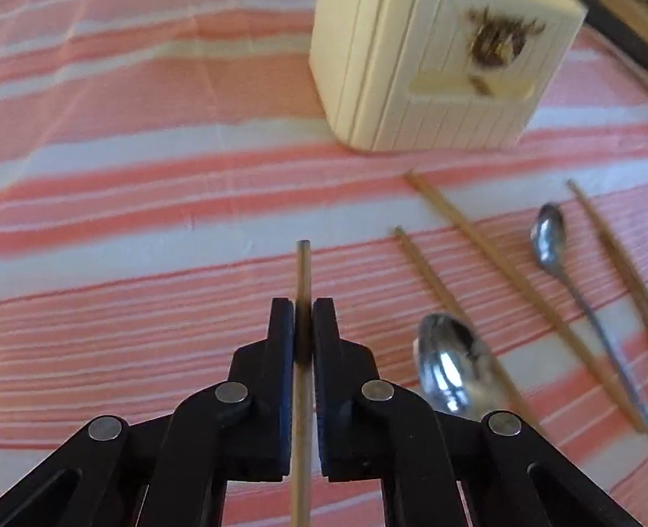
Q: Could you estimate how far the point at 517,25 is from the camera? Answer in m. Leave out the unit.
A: 0.185
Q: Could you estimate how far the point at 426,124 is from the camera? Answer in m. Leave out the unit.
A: 0.247
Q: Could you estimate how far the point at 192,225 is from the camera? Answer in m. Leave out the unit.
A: 0.216
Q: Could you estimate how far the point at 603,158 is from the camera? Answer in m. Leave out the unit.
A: 0.306
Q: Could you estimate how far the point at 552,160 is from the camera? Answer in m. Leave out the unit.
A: 0.290
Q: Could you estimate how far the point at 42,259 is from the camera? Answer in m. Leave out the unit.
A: 0.190
